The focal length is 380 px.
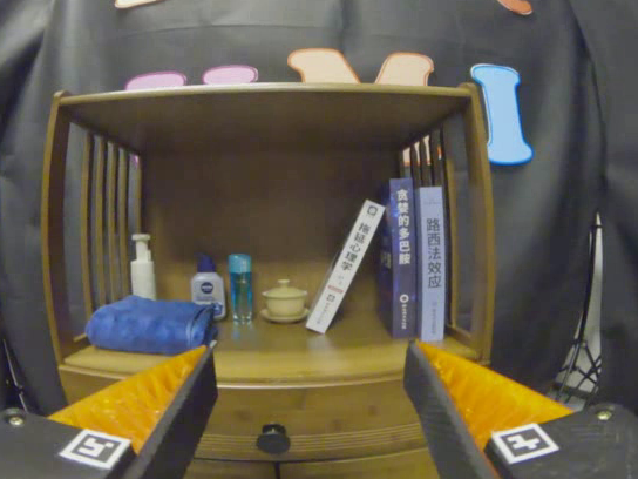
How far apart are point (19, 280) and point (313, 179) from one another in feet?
2.373

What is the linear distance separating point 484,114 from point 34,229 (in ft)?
3.766

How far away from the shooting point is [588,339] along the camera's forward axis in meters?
1.100

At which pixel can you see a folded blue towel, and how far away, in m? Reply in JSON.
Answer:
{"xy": [150, 325], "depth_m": 0.469}

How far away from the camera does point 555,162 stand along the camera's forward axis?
92.2cm

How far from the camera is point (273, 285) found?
2.490ft

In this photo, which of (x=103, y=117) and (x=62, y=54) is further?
(x=62, y=54)

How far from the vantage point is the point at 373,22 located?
85.2 centimetres

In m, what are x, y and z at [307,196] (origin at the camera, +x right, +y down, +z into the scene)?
(-0.022, -0.098, 0.764)

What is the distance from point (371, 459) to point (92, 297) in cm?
46.3

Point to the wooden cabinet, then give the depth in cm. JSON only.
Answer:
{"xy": [271, 330], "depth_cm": 62.4}

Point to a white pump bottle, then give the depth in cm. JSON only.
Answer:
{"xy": [141, 268], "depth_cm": 63.2}

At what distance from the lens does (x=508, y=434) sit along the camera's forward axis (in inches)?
2.71

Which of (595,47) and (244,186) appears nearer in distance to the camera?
(244,186)

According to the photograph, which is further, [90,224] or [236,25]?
[236,25]

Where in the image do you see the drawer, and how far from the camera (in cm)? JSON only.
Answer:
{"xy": [273, 423], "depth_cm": 40.6}

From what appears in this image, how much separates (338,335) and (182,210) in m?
0.415

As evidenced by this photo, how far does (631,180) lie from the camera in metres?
0.876

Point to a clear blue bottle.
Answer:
(242, 287)

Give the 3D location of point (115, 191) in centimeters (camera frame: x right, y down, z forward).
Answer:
(-35.1, -8.7, 59.3)

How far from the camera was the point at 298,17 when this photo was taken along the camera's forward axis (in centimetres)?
82.4

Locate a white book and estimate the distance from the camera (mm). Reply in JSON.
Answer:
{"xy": [346, 265], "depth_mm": 599}

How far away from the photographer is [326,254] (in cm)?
77.0
